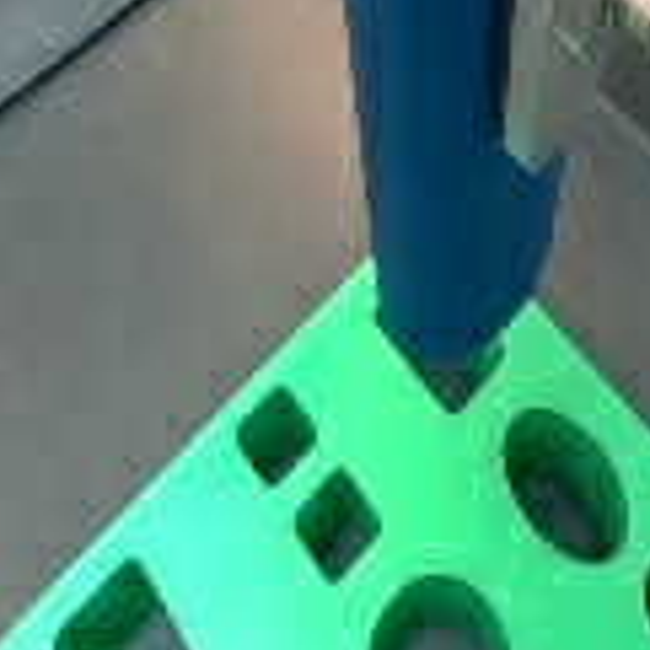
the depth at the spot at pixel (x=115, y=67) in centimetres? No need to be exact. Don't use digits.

fifty-one centimetres

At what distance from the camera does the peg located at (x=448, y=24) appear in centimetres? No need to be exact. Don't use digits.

twelve centimetres

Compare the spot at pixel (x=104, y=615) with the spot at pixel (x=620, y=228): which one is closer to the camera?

the spot at pixel (x=104, y=615)

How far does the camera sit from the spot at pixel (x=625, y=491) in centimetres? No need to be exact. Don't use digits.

thirty-two centimetres

